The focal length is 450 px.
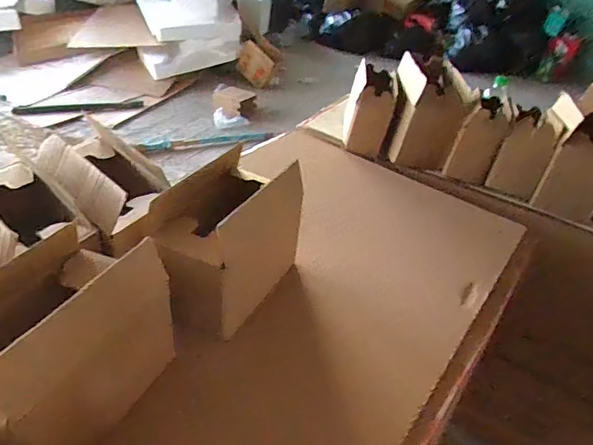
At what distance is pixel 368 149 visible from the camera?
4.003 ft

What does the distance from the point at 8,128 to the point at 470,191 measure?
95.18 inches

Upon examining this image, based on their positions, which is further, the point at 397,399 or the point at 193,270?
the point at 193,270

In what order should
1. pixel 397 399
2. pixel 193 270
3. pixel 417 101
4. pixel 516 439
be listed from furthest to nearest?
pixel 516 439 → pixel 417 101 → pixel 193 270 → pixel 397 399

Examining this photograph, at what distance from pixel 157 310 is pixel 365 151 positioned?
0.808m

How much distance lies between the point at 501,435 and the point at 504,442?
22 millimetres

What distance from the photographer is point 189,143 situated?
9.033 ft

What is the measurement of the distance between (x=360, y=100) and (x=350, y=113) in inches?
3.81

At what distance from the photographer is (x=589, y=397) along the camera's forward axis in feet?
3.590

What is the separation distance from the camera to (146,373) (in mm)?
585

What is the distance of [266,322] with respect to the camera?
720mm

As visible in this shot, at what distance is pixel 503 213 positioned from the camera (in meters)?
1.115

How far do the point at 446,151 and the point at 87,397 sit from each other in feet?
3.164

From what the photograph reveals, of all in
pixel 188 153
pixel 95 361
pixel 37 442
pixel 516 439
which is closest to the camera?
pixel 37 442

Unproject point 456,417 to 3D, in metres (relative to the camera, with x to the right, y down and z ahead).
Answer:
(0.511, 0.621, 1.426)

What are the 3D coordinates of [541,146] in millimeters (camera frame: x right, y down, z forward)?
(570, -177, 1038)

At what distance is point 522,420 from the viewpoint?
1.273 meters

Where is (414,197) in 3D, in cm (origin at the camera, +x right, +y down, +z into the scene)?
(31.5, -6.7, 119.2)

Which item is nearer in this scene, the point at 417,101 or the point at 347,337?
the point at 347,337

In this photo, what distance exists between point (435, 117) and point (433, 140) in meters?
0.064

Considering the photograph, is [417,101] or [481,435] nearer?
[417,101]

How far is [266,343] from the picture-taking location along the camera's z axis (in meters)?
0.712

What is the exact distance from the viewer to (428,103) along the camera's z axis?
1.080 meters
